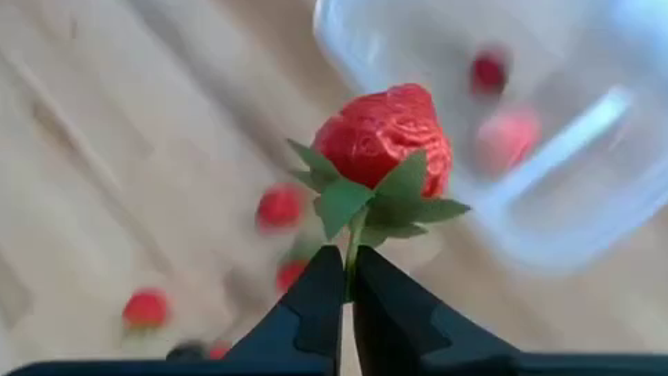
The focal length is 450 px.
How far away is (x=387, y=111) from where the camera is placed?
9.8 centimetres

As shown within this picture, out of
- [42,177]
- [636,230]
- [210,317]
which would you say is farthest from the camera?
[42,177]

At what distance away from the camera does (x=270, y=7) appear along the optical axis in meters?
0.278

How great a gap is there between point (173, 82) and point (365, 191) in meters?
0.233

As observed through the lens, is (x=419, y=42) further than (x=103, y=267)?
No

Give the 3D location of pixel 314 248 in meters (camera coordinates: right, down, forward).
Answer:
(-0.012, 0.036, 0.267)

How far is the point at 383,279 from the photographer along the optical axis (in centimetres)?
8.6

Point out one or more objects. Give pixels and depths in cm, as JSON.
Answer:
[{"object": "red strawberry", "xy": [389, 133], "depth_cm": 9.4}]

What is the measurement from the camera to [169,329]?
27.8 cm

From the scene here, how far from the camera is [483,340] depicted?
0.064m

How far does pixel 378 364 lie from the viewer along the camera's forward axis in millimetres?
77

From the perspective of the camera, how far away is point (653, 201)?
0.193 m

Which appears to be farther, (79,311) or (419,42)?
(79,311)

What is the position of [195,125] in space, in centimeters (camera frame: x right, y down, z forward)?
(-8.9, -4.0, 28.2)

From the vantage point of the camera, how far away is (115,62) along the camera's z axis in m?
0.293

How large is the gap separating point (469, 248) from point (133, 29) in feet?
0.835

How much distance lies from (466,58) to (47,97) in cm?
27.8

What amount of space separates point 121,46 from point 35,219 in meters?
0.134
